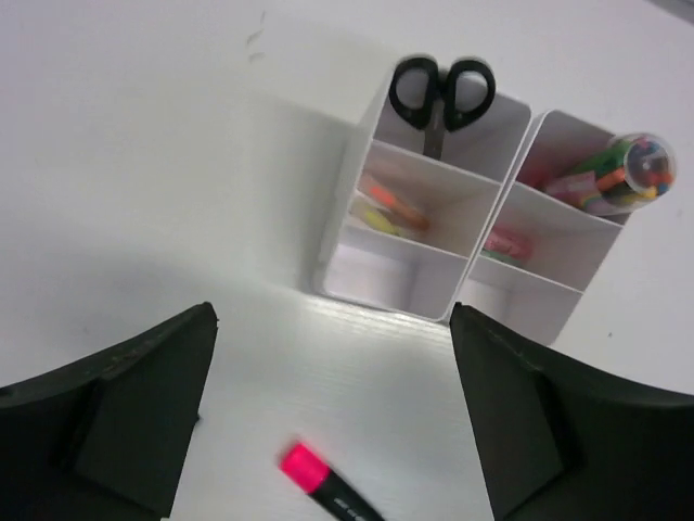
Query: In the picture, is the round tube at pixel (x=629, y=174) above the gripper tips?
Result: yes
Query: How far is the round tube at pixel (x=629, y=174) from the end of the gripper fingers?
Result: ~8.5 inches
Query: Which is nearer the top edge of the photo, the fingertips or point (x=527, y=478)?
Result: the fingertips
